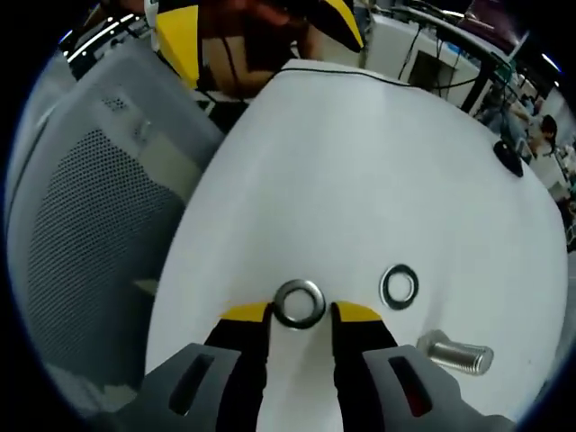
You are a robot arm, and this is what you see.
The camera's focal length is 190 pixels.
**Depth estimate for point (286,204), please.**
approximately 15.4 centimetres

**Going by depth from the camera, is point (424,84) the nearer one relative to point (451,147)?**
no

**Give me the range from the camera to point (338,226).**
approximately 14.5 centimetres

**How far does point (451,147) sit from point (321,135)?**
approximately 18.7 centimetres

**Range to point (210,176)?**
approximately 16.8 centimetres

